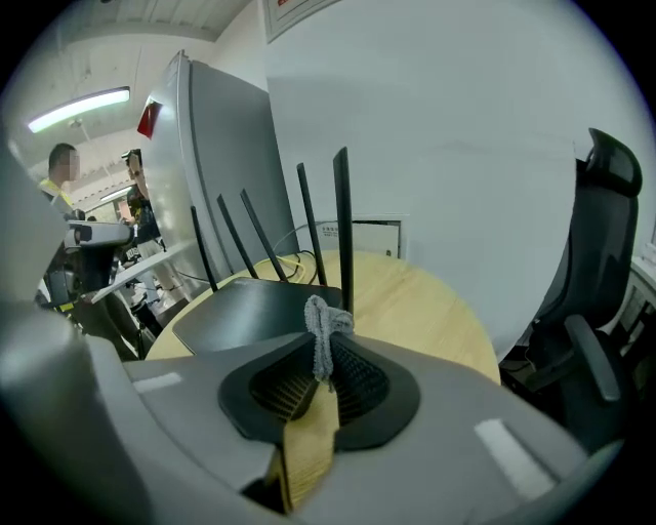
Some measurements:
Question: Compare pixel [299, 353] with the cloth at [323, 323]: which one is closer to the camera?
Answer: pixel [299, 353]

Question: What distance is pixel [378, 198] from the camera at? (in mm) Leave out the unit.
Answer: 389

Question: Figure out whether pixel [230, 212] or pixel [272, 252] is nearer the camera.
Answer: pixel [272, 252]

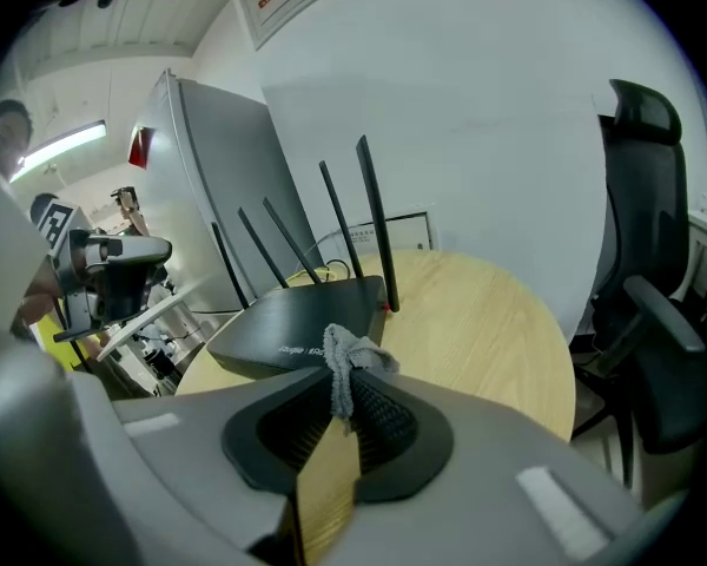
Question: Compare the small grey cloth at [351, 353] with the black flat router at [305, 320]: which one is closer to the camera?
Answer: small grey cloth

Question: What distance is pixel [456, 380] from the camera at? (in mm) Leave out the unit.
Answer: 130

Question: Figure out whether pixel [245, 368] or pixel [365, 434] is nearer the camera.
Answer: pixel [365, 434]

